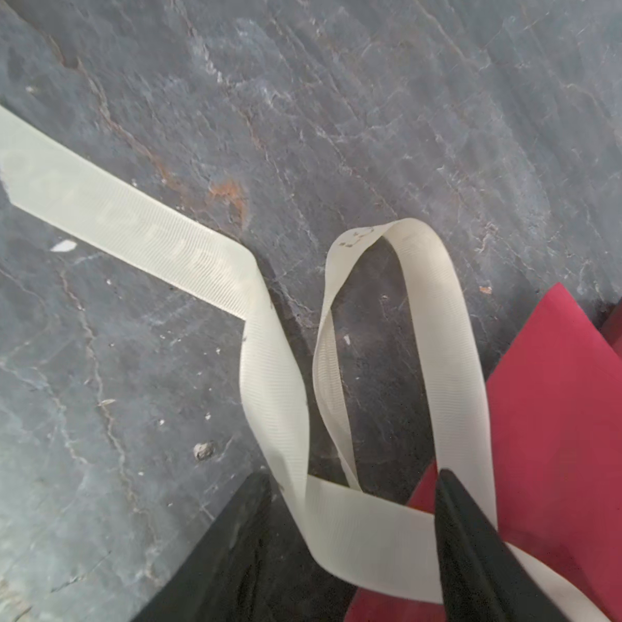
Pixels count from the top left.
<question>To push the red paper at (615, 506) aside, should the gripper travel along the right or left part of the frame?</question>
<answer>right</answer>
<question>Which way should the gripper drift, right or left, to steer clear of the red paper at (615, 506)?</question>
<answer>left</answer>
